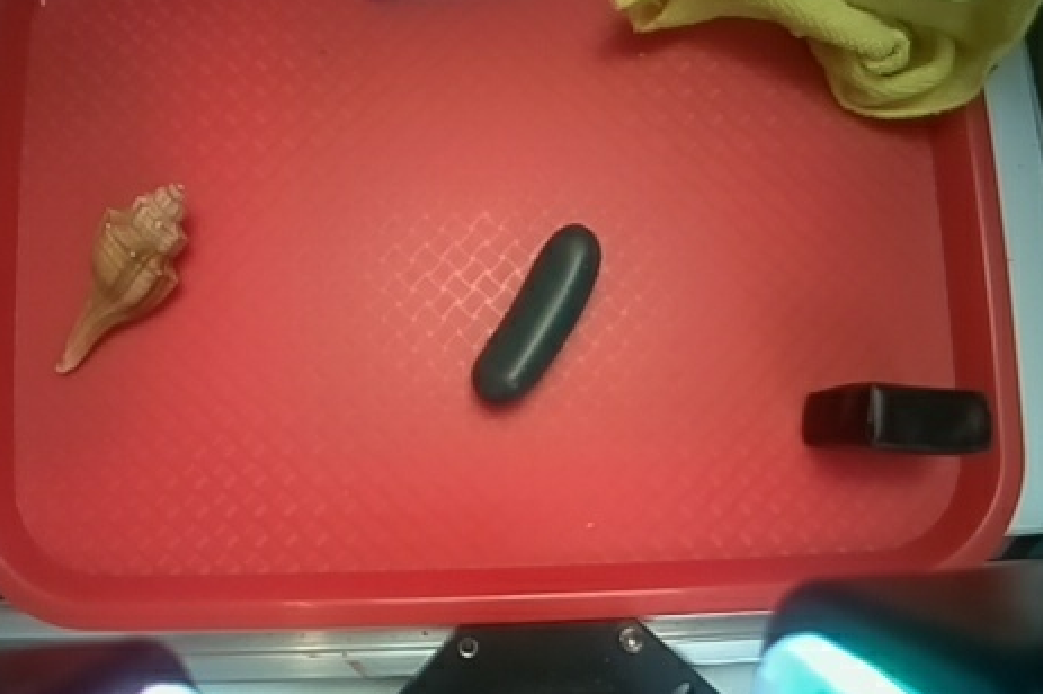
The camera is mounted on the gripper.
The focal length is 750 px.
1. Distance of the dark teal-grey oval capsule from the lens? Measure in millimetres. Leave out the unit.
267
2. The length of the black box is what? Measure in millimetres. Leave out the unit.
63
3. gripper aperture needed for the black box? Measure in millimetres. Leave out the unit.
23
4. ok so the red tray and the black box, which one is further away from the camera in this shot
red tray
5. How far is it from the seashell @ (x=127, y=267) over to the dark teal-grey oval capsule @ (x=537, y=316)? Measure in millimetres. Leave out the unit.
153
